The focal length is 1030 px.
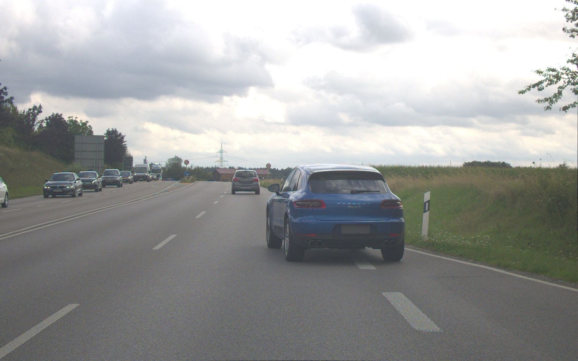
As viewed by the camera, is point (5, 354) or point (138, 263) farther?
point (138, 263)

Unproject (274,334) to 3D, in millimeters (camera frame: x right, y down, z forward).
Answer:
(-116, 1433, 9428)

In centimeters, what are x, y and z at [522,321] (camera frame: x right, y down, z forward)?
(237, 145, 1040)

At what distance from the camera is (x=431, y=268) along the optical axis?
15.7m

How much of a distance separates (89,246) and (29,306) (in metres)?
8.52

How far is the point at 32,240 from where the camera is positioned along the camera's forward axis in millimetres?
21612

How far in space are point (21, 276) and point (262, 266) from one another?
11.9 feet

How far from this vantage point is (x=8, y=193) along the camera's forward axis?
137ft

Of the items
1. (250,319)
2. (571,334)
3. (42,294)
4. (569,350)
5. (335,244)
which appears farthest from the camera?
(335,244)

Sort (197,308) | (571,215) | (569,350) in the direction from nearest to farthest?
(569,350) → (197,308) → (571,215)

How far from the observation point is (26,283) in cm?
1374

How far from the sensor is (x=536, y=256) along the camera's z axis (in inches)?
694

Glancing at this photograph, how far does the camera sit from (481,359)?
8273 millimetres

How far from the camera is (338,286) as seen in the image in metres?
13.4

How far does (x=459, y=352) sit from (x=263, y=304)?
3.48 m

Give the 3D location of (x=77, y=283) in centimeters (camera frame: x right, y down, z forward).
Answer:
(-278, 140, 1367)

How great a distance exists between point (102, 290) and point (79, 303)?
115cm

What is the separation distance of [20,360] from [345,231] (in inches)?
311

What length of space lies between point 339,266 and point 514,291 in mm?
3522

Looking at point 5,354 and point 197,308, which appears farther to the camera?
point 197,308

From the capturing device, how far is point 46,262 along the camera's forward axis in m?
16.8

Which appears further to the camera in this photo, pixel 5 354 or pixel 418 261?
pixel 418 261

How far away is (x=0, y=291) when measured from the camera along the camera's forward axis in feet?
42.0
